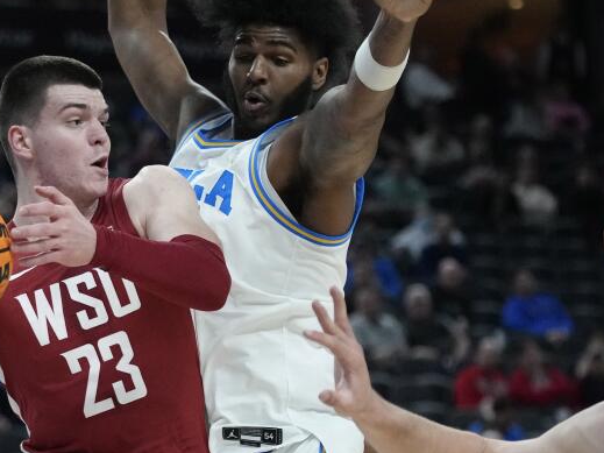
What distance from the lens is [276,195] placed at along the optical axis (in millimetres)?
5072

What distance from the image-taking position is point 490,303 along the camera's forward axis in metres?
17.8

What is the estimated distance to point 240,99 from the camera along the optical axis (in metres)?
5.35

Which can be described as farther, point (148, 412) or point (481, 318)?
point (481, 318)

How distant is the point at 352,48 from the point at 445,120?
54.2 feet

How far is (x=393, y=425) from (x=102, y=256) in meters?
0.78

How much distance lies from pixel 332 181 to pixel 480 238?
1436 cm

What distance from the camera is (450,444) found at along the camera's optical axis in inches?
181

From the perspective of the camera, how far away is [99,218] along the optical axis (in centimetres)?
478

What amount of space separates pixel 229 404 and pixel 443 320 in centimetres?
1178

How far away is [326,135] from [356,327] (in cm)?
1053

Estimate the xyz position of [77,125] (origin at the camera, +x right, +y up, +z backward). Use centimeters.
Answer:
(-58, 26, -478)

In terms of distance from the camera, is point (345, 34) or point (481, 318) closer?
point (345, 34)

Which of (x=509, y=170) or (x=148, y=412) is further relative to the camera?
(x=509, y=170)

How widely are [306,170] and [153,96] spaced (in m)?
1.05

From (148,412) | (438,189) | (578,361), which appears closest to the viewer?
(148,412)

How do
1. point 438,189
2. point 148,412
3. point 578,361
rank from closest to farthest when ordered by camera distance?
point 148,412 → point 578,361 → point 438,189

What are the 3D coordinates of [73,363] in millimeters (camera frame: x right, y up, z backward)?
(-567, -342, -4635)

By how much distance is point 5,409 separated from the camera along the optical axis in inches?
535

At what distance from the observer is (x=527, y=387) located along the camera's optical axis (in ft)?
49.7

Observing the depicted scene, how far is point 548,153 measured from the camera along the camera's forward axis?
21.7m

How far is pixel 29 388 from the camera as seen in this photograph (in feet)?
15.4

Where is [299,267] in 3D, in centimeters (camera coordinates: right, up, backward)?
(-1, -11, -507)
